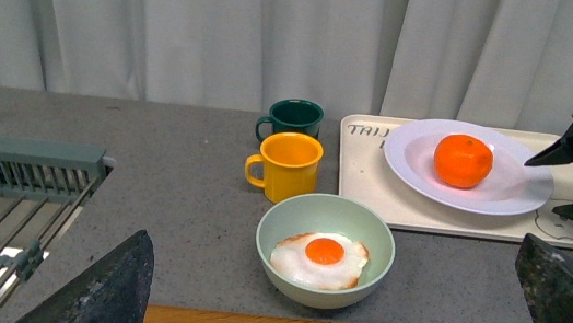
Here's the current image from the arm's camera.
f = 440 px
Q1. Estimate the orange seen at (463,160)'s real width, not how big it looks in the image. (Unit: cm)
A1. Width-wise, the orange seen at (463,160) comes in at 7.2 centimetres.

Q2. Find the depth of the orange seen at (463,160). (Unit: cm)
A2. The depth at the orange seen at (463,160) is 56.3 centimetres.

Q3. Please report the distance between the lens and the white deep plate. (Unit: cm)
A3. From where the picture was taken, the white deep plate is about 60.4 centimetres away.

